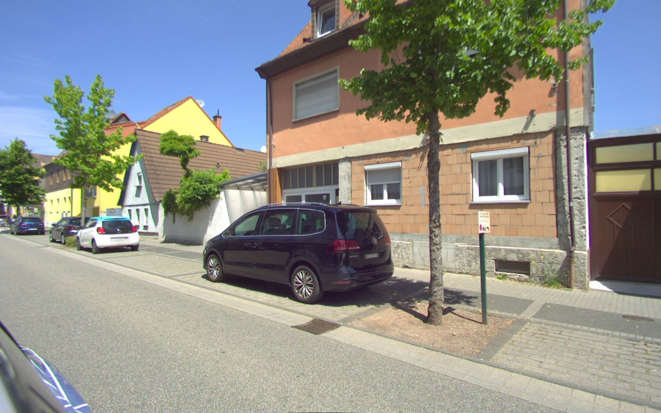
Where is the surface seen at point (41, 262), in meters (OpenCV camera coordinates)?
(-9.62, 1.83, 11.33)

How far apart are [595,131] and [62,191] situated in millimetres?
41716

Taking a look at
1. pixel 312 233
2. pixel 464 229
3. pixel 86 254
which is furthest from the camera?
pixel 86 254

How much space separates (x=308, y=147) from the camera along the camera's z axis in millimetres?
11873

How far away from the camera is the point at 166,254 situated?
1408 centimetres

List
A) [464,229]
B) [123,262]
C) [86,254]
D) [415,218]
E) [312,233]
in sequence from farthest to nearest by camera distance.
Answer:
1. [86,254]
2. [123,262]
3. [415,218]
4. [464,229]
5. [312,233]

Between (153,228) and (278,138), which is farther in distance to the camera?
(153,228)

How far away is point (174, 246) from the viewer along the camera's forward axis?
17.3 meters

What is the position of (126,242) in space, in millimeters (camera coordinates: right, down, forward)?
(-8374, 1440, 14021)

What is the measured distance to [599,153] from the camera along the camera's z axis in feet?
25.1

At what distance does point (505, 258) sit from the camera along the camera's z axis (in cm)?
795

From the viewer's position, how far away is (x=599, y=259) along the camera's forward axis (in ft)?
25.1

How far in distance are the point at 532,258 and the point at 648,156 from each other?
3045mm

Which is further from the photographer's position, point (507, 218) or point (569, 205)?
point (507, 218)

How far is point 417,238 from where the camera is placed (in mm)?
9326

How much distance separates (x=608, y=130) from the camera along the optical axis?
7.53m

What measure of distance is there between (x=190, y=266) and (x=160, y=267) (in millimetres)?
857

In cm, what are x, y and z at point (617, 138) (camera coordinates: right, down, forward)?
(617, -142, 749)

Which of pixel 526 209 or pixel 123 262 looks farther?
pixel 123 262

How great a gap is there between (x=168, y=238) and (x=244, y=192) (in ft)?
19.6

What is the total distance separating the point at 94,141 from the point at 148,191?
4.88 m

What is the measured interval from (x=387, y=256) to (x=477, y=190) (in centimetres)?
359

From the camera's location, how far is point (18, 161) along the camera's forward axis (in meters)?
28.1
